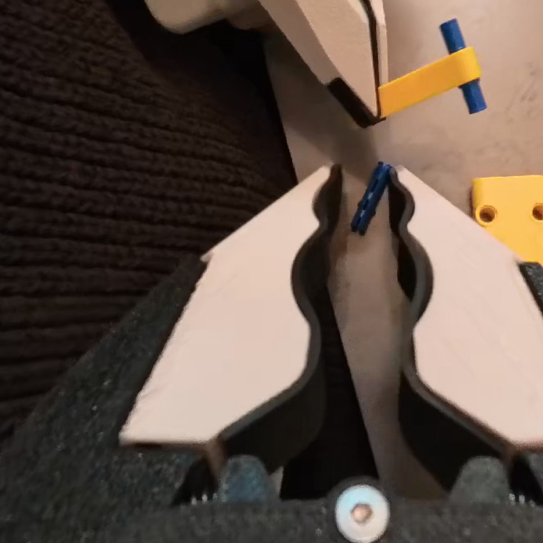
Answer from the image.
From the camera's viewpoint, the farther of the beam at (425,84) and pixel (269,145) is pixel (269,145).
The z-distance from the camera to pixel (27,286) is 97 mm.
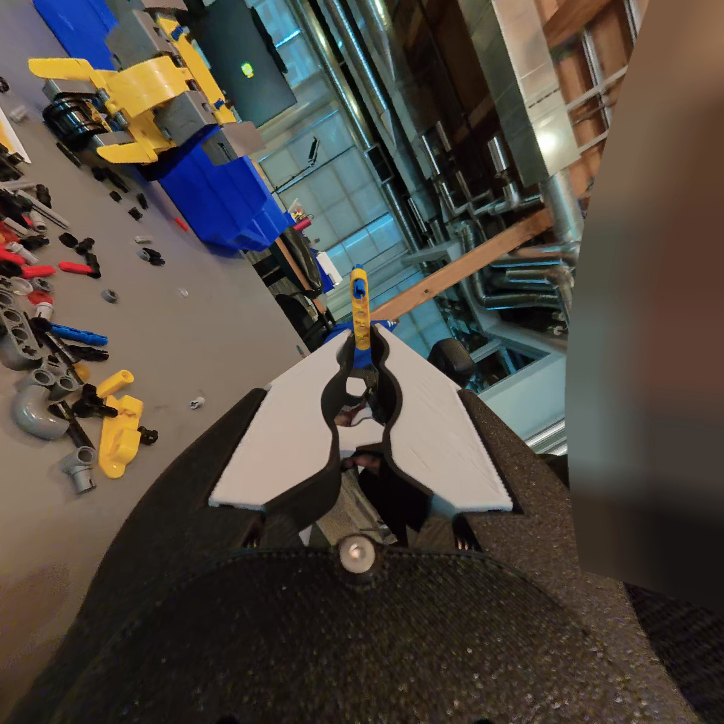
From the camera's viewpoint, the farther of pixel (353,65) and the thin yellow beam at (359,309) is pixel (353,65).
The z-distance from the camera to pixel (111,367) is 155 mm.
